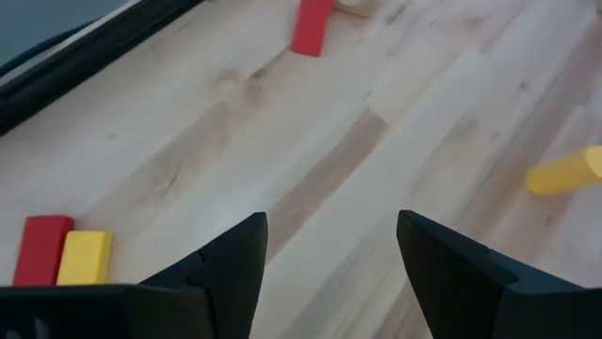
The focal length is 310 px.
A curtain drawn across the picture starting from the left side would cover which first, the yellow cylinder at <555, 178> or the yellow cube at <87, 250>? the yellow cube
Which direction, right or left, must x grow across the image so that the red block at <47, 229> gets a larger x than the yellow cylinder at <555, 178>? left
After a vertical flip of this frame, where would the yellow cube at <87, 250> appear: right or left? left
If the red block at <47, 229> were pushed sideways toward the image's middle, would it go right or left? right
